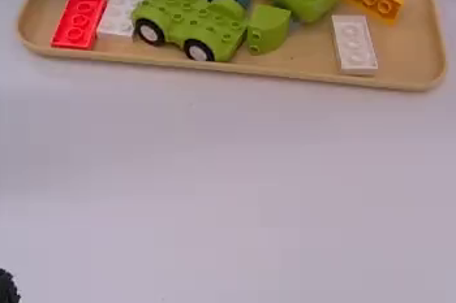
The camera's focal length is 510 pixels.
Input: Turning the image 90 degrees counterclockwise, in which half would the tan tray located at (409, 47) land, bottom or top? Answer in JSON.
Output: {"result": "top"}
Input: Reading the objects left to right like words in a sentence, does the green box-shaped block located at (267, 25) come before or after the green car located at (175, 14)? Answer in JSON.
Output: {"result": "after"}
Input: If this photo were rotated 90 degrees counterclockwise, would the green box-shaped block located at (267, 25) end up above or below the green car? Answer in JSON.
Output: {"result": "above"}
